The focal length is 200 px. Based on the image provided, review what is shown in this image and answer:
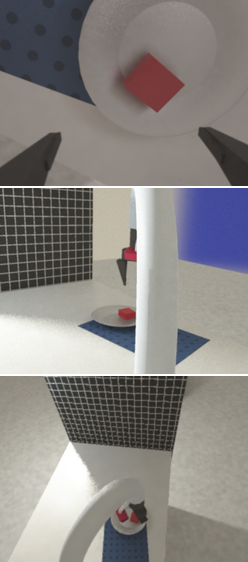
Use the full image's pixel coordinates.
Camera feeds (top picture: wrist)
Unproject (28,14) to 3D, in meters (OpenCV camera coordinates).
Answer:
(-0.094, -0.077, 0.193)

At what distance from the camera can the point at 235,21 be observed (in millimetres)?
201

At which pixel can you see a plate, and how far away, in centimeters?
[182, 37], 21.0 centimeters

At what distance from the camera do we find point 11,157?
3.844 feet

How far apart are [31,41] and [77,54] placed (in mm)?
48

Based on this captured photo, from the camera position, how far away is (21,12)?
19.2 cm

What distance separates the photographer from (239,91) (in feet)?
0.73

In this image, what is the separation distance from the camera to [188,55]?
21.8 centimetres

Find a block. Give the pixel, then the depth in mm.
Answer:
[152,83], 202 mm

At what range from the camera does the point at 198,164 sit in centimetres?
28.1

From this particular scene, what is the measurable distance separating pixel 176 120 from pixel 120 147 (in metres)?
0.08

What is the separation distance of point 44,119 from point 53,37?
3.81 inches

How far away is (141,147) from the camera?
0.26 m

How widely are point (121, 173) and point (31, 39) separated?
0.20 meters

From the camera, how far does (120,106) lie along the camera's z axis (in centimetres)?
22.3

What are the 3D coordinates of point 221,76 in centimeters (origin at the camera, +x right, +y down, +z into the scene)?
(10.5, -1.7, 22.4)
